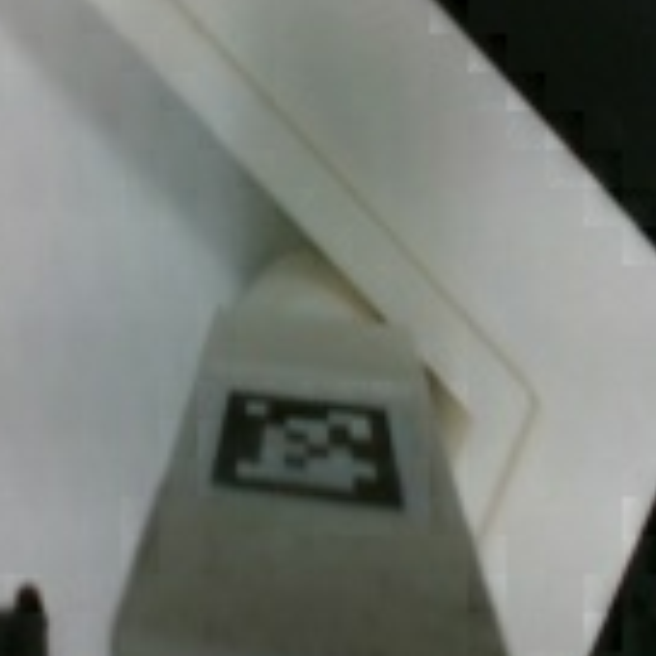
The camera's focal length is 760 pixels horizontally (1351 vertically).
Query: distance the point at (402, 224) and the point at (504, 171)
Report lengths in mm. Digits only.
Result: 16
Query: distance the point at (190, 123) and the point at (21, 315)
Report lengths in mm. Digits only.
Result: 39
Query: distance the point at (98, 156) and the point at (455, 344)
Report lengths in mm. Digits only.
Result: 69
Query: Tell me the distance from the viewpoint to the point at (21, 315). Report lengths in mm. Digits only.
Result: 145
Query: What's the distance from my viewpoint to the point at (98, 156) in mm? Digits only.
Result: 142
